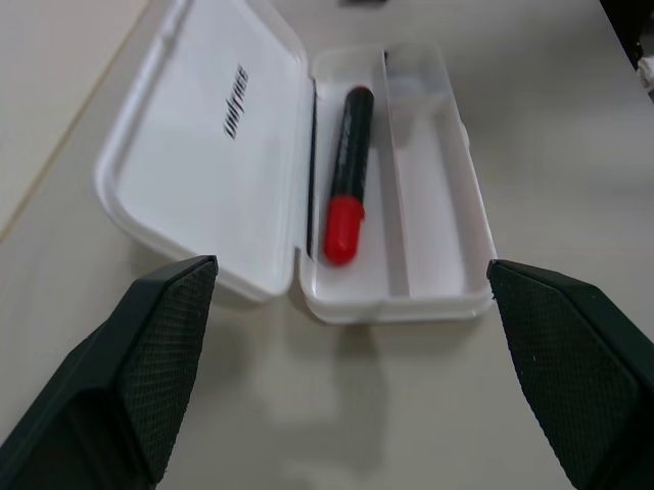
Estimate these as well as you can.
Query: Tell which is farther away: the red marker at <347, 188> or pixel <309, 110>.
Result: pixel <309, 110>
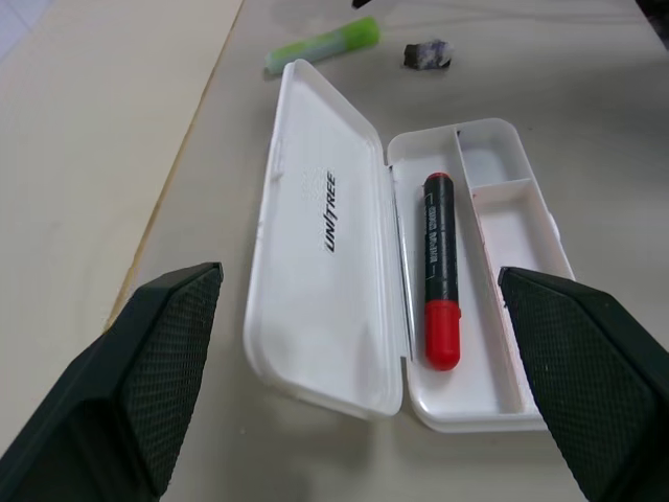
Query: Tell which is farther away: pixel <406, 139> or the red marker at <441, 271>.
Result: pixel <406, 139>
